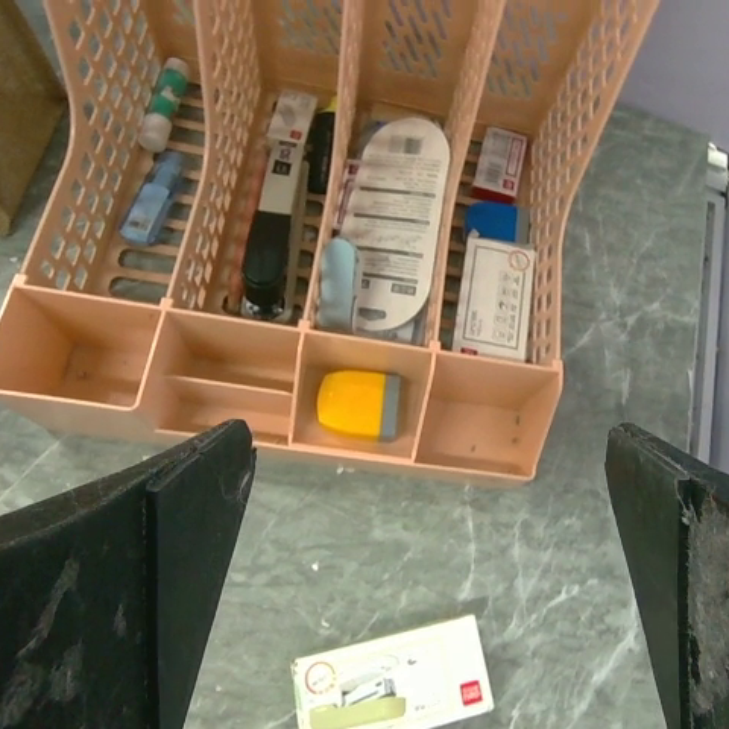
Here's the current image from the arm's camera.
Operator: Are my fingertips within 17 centimeters of the organizer @ 114,342? (yes/no)
Robot: No
Operator: Robot, how far are your fingertips from the small white box @ 498,269? A rough figure will do.
Robot: 32 centimeters
